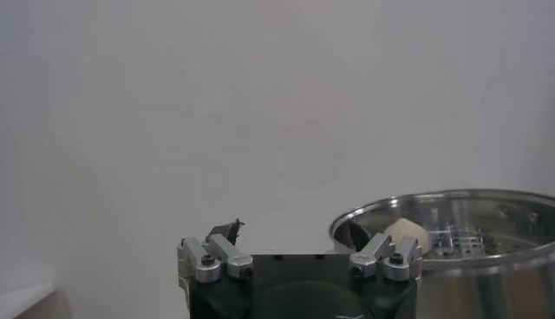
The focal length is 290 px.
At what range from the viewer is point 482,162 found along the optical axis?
2.451 ft

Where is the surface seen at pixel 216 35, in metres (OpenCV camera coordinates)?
(-0.144, -0.289, 0.654)

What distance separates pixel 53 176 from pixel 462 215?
836 millimetres

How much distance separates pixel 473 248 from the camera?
0.433 meters

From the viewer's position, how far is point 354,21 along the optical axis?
0.685 metres

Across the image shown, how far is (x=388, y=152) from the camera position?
0.721m

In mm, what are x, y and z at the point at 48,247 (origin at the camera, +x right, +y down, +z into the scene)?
(-531, 199, 649)

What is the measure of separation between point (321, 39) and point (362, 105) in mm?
188

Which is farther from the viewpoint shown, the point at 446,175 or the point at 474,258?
the point at 446,175

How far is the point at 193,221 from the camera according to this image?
0.684 metres

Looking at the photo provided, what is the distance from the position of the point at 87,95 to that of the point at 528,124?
1096 millimetres

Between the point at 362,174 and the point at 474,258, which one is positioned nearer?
the point at 474,258

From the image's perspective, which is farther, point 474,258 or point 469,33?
point 469,33

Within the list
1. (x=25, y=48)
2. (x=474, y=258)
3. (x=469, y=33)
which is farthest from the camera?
(x=469, y=33)

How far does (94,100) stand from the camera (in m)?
0.632

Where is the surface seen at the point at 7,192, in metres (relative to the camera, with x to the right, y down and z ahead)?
(-0.603, 0.071, 0.628)

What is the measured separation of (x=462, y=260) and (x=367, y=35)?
0.577 meters

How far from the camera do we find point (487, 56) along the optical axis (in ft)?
2.373

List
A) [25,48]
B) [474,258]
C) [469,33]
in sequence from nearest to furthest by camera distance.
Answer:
[474,258], [25,48], [469,33]

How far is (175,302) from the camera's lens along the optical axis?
69.8 cm

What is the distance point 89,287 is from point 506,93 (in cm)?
114.7

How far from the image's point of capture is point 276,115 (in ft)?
2.245

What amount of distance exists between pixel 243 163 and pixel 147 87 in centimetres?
27.7
